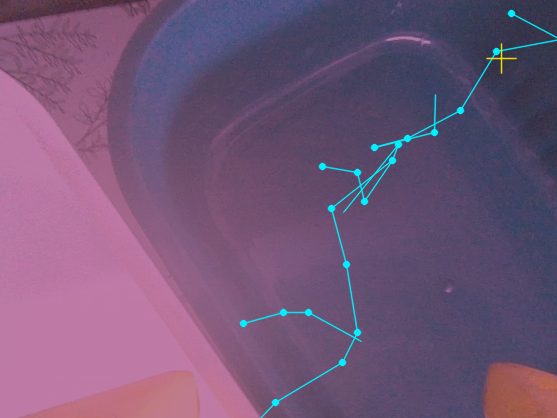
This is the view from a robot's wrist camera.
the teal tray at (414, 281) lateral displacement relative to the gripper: right: 3.2 cm
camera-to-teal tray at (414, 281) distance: 17.2 cm
